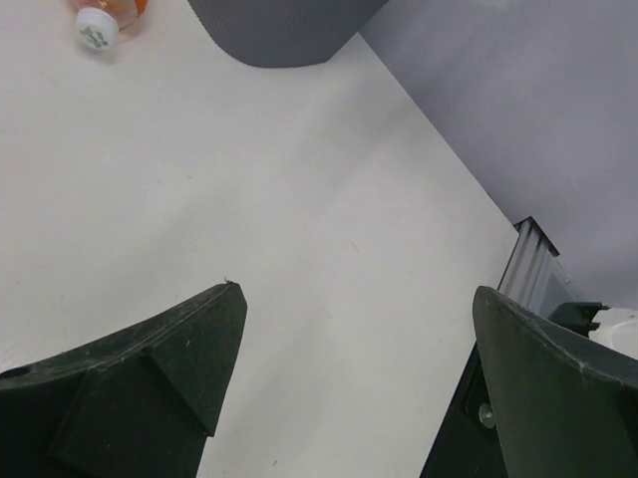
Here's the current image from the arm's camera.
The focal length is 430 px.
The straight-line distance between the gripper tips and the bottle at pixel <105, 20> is 37.0 cm.
